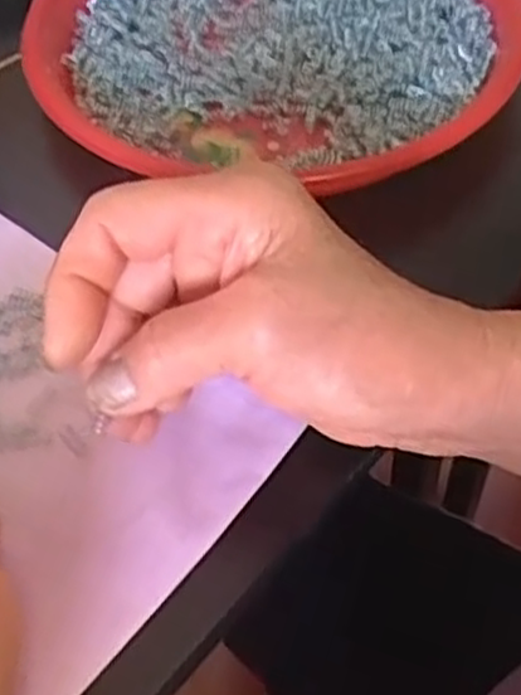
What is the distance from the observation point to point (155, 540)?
294mm

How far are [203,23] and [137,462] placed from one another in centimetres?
25.6

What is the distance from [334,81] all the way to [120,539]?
0.236 m

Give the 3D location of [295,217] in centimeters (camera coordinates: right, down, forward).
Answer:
(1.0, -3.6, 24.3)

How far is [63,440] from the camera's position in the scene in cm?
31.6

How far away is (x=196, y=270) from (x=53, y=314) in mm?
43

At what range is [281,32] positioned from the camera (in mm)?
436

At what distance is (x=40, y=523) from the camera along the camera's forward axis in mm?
301

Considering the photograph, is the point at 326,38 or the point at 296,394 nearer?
the point at 296,394

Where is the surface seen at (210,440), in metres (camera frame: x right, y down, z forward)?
(-0.017, 0.032, 0.310)

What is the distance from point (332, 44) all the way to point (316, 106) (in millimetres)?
42

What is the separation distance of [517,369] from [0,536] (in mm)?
177

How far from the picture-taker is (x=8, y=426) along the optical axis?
319 mm

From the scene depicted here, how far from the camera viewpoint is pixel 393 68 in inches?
16.27

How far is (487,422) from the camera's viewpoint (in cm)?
26.9

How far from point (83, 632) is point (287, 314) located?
0.124 metres

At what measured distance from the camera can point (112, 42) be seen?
0.439 meters

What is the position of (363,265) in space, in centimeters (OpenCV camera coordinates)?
(3.0, -2.4, 25.1)

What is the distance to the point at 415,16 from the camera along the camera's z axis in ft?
1.416
